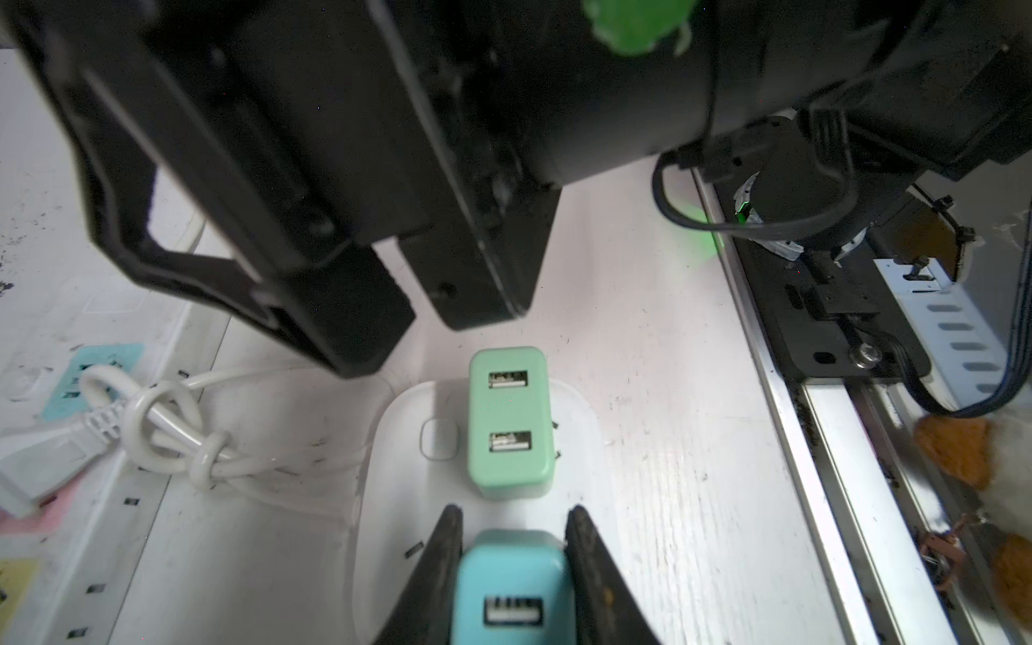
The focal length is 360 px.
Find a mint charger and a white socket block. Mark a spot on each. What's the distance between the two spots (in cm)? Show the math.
Mint charger: pixel (509, 422), depth ≈ 11.0 cm
White socket block: pixel (583, 446), depth ≈ 15.1 cm
Gap in the image plane ≈ 3.7 cm
Depth gap = 15.1 − 11.0 = 4.1 cm
Total distance = √(gap in the image plane² + depth gap²) = √(3.7² + 4.1²) = 5.5 cm
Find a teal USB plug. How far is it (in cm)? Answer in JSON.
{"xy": [511, 581], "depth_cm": 8.2}
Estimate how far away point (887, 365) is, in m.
0.184
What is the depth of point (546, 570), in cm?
8.2
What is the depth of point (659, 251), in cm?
23.5
